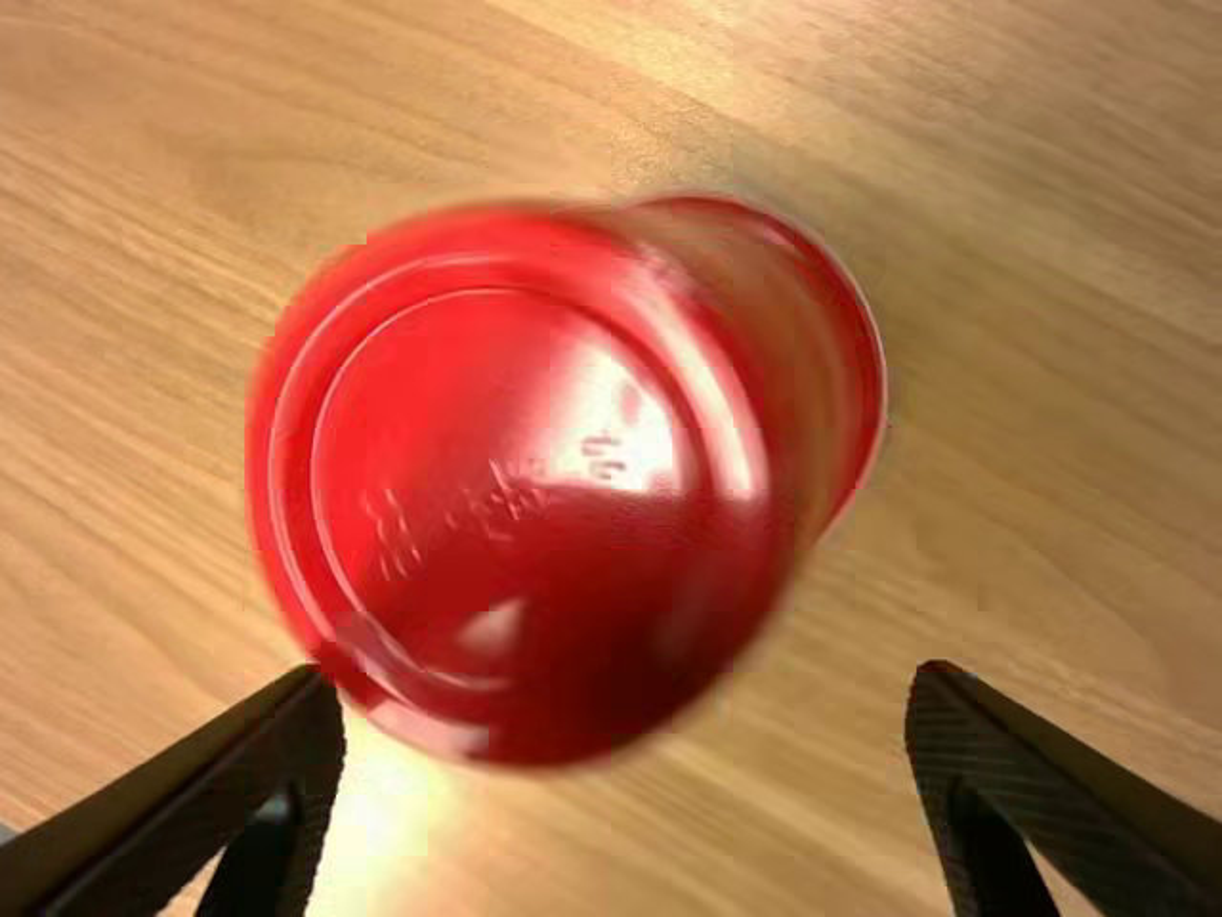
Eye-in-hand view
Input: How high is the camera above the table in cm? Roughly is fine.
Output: About 19 centimeters.
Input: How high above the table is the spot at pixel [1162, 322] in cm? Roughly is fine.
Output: About 0 centimeters.
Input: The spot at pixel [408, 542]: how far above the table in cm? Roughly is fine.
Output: About 11 centimeters.
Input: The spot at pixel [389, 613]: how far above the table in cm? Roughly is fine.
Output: About 11 centimeters.
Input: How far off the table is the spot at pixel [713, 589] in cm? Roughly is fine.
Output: About 11 centimeters.
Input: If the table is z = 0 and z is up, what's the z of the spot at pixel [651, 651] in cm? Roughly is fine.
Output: About 11 centimeters.
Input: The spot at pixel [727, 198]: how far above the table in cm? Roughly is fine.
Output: About 0 centimeters.
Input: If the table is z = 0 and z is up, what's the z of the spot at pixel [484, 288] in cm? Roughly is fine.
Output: About 11 centimeters.
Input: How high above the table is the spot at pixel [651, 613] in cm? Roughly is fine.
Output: About 11 centimeters.
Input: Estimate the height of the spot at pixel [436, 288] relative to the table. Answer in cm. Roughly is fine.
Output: About 11 centimeters.
